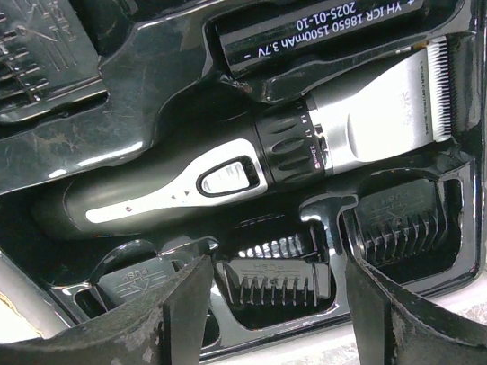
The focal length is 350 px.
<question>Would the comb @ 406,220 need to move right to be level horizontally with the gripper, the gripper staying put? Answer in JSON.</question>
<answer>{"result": false}</answer>
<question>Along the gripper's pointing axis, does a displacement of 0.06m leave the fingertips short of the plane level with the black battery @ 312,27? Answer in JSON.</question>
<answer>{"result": false}</answer>
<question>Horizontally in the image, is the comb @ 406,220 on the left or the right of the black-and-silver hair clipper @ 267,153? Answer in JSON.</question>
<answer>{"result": "right"}</answer>
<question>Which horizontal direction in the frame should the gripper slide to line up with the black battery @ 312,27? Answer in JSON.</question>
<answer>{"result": "right"}</answer>
